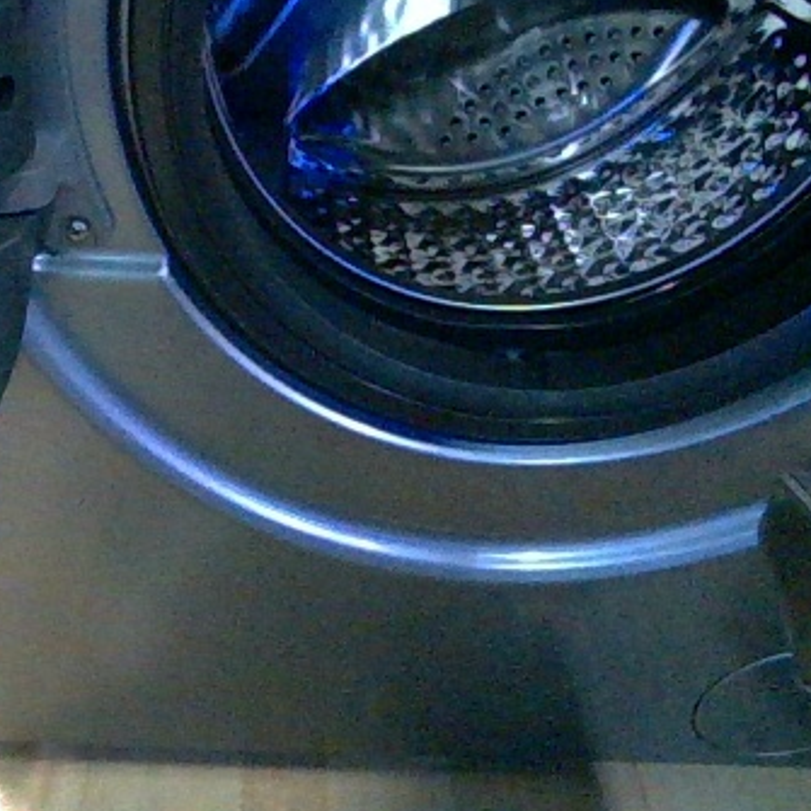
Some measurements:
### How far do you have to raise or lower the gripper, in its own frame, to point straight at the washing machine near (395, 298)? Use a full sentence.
The up/down move of the end effector in its own frame that lines it up with the washing machine near (395, 298) is 176 mm down.

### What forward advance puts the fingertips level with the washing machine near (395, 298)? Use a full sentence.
The forward offset of the washing machine near (395, 298) from the gripper's fingertips along the gripper's pointing direction is 363 mm.

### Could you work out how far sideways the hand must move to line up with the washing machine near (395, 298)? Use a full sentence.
I need to move sideways to line up with the washing machine near (395, 298), and the move is 55 mm to the right.

